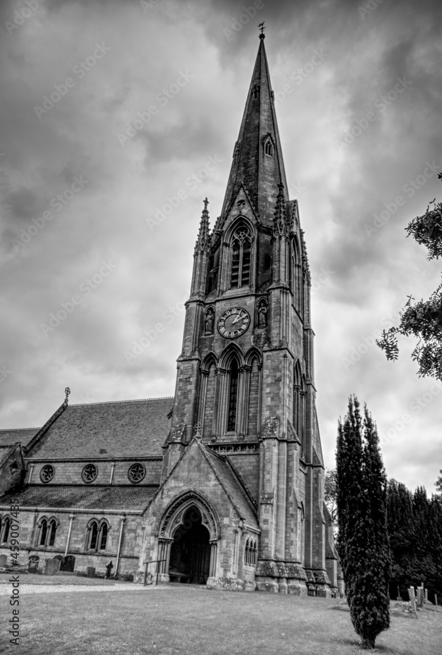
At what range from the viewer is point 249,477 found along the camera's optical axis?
3288cm

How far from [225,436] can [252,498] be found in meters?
4.67

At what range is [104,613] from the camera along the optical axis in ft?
46.0

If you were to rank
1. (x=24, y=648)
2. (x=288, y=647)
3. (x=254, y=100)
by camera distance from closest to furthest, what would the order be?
(x=24, y=648), (x=288, y=647), (x=254, y=100)

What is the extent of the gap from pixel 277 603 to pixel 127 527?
1540cm

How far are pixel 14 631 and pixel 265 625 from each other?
23.2 ft

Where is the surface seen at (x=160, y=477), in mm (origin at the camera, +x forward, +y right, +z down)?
(38219, -4287, 10590)

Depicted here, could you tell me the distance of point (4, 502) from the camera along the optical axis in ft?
133

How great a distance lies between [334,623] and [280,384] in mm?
18332

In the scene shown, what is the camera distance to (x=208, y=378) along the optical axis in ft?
123

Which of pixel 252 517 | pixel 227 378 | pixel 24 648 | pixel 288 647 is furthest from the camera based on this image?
pixel 227 378

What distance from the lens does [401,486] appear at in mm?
55969

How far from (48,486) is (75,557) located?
8.41 metres

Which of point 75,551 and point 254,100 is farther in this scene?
point 254,100

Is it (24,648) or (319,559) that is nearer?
(24,648)

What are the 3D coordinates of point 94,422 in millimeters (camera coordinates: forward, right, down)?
(45531, -10629, 7979)

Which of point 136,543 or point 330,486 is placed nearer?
point 136,543

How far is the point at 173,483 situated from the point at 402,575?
2622cm

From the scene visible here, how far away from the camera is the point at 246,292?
39469 millimetres

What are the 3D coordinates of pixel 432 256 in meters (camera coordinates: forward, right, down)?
(12.66, 4.95, -1.67)

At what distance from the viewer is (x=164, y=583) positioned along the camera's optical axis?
28312 mm

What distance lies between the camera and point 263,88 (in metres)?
51.1

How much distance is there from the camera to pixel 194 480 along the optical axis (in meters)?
29.7
